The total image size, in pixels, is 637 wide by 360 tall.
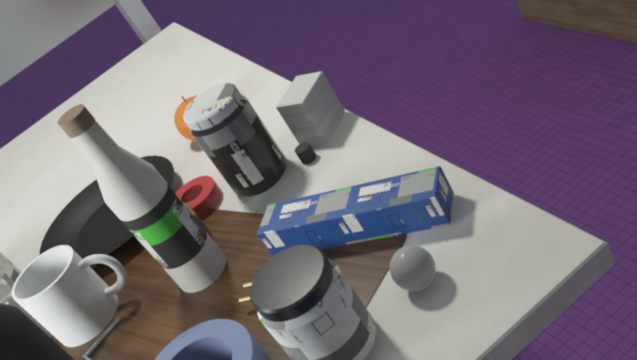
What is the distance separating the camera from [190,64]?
4.303ft

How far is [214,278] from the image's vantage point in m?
0.79

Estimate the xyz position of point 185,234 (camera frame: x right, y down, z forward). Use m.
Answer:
(-0.137, 0.056, 0.756)

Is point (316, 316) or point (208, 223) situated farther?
point (208, 223)

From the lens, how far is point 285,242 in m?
0.75

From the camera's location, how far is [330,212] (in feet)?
2.35

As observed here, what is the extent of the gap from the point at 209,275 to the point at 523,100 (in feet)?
4.81

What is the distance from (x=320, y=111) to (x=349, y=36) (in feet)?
6.73

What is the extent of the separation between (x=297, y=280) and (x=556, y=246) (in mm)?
216

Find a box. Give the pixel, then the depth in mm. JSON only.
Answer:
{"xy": [360, 212], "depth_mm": 693}

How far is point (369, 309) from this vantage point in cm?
65.0

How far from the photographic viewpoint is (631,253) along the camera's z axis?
148.8 centimetres

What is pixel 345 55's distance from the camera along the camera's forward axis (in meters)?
2.76

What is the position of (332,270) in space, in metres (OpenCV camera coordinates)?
(0.011, 0.072, 0.580)

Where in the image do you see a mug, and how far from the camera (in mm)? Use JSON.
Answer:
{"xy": [70, 295], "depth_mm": 791}

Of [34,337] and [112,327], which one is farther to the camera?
[112,327]

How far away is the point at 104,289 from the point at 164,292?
74mm

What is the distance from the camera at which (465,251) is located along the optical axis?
64.7cm

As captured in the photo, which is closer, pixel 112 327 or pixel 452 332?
pixel 452 332
